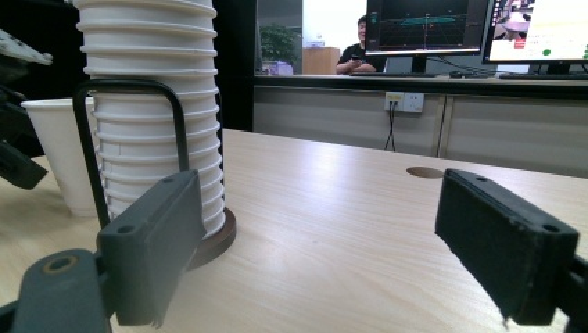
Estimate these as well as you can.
Input: what is distance between the point at (556, 56) and the point at (137, 113)
I need it in m. Roughly is fine. Number only.
Output: 1.73
Input: Which is further into the scene, the point at (322, 264) or the point at (38, 72)?
Output: point at (38, 72)
Input: I need to know which of the point at (233, 189) and the point at (556, 56) is farther from the camera.
Output: point at (556, 56)
Input: In this image, which is closer: the point at (137, 113) or the point at (70, 217)?
Output: point at (137, 113)
